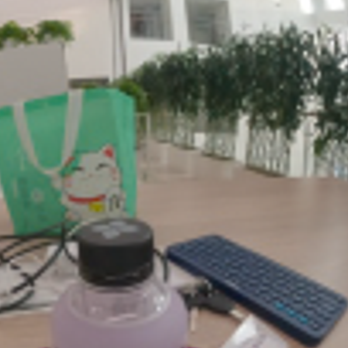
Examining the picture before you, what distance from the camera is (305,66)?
2.347 m

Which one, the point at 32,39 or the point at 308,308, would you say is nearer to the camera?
the point at 308,308

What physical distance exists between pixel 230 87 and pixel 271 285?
3072 millimetres

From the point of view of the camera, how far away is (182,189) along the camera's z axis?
916 mm

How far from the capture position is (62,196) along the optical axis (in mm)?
496

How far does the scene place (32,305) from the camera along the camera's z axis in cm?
30.4

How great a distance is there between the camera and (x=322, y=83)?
220.7cm

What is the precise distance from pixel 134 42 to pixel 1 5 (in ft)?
12.571

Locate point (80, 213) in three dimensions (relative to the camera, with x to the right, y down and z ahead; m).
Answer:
(-0.164, 0.067, 0.503)

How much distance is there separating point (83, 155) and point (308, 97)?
2486mm

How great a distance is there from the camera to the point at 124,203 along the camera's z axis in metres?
0.535

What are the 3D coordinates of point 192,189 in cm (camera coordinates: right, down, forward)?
(5.8, 4.5, 91.8)

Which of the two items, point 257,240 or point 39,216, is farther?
point 257,240

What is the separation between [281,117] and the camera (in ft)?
8.622

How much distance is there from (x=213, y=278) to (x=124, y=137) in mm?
305

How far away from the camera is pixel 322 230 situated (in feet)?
2.052
